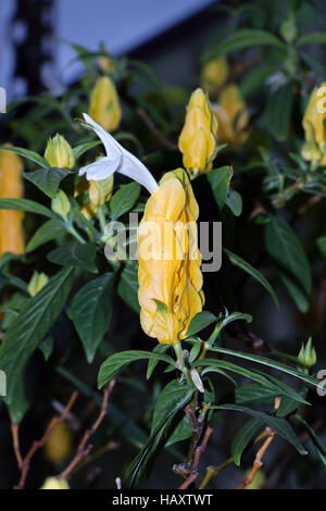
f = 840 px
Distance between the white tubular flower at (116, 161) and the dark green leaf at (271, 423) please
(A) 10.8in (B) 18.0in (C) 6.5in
(C)

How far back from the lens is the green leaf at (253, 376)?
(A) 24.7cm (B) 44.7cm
(B)

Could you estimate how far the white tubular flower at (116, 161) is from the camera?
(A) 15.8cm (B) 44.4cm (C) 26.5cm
(B)

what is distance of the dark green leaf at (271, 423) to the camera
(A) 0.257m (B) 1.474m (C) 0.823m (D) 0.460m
(D)

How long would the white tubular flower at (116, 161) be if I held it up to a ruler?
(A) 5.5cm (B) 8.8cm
(A)

